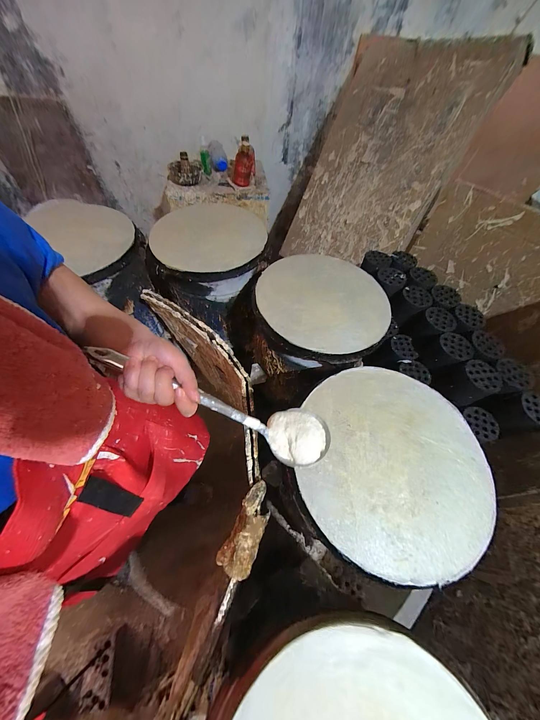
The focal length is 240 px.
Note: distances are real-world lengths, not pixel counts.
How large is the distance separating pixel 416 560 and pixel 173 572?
1082 millimetres

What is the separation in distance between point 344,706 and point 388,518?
0.740 feet

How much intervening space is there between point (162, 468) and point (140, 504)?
111mm

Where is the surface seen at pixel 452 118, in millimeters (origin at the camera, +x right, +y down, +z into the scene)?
(704, -928, 934)

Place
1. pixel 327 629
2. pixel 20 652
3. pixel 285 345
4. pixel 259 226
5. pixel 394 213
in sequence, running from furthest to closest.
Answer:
pixel 394 213 → pixel 259 226 → pixel 285 345 → pixel 327 629 → pixel 20 652

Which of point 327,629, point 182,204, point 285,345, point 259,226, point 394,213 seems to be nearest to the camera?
point 327,629

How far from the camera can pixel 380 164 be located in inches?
44.12

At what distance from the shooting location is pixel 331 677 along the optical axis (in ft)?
1.038

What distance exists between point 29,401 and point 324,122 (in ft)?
6.637

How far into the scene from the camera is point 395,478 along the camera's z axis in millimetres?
447

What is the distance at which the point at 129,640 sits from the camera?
92.0cm

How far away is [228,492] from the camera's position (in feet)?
3.999

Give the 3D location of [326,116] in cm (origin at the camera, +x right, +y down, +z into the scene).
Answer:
(32.7, -141.7, 141.5)

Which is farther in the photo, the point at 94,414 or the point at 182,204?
the point at 182,204

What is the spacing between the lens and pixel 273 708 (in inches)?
11.95

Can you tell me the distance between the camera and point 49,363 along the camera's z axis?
6.52 inches

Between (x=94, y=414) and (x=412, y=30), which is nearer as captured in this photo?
(x=94, y=414)

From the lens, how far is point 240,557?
44.4 cm

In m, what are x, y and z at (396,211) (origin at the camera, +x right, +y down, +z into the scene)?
(0.571, -0.671, 1.099)

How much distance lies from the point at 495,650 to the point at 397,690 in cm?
68.5

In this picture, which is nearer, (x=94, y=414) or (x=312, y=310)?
(x=94, y=414)

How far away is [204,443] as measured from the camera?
80.8 cm

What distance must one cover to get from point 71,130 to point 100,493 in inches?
73.07
